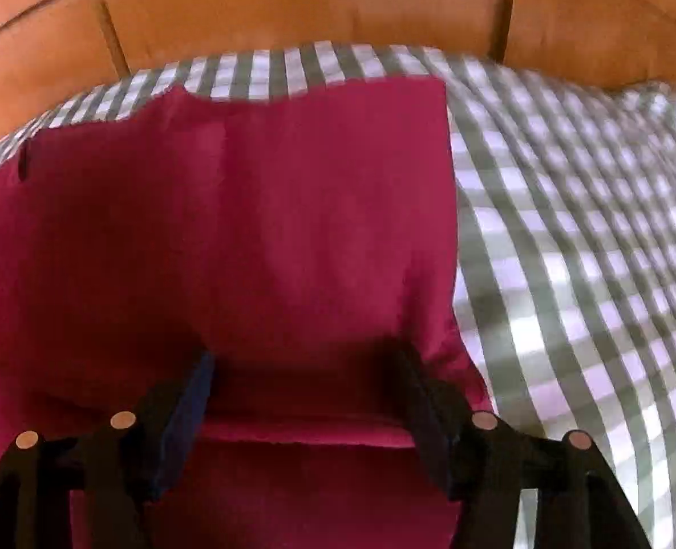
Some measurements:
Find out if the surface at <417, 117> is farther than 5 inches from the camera yes
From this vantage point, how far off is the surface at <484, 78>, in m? 0.225 meters
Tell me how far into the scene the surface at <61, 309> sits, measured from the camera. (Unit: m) 0.115 meters
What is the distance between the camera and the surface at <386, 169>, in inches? 5.8 inches
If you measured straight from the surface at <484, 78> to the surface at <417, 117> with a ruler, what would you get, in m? 0.123 meters
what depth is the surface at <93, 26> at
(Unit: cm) 21.9 centimeters
